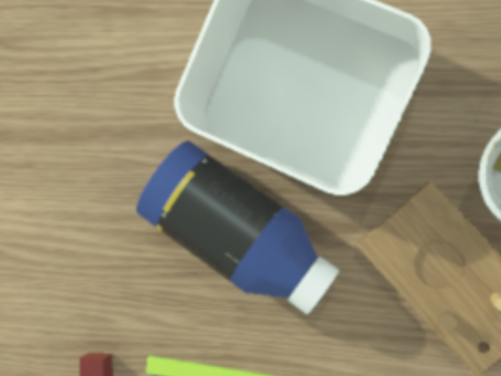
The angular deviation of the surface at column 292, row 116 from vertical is 90°.
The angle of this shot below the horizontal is 80°.
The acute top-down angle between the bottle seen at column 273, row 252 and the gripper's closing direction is 36°.
